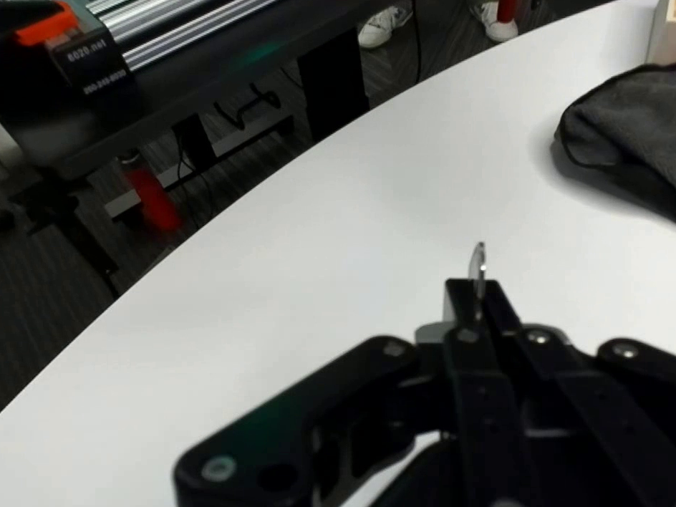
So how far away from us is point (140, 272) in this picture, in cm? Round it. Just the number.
137
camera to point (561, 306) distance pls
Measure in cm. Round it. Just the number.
33
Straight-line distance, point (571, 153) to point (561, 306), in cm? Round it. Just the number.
12
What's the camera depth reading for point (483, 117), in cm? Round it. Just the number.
45
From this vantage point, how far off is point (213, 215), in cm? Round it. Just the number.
147
